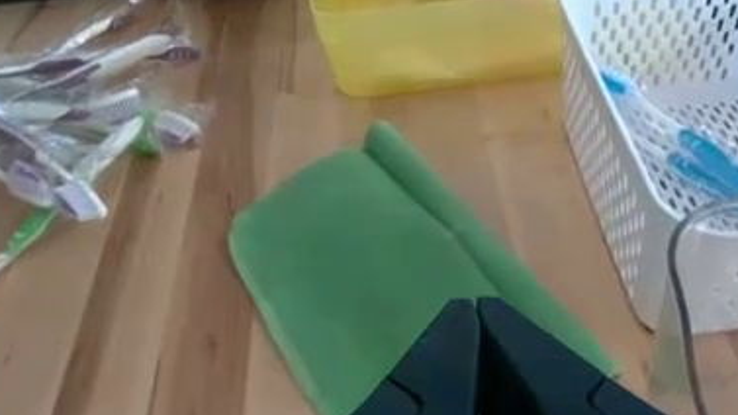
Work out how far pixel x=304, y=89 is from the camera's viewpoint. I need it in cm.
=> Around 43.9 cm.
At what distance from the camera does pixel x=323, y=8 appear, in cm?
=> It's roughly 43.0 cm from the lens.
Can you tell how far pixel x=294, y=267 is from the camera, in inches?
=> Looks like 12.9 in.
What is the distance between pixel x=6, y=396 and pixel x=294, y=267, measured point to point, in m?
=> About 0.142 m.
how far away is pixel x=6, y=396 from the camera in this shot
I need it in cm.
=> Depth: 30.3 cm.
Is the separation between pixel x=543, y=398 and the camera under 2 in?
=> nope
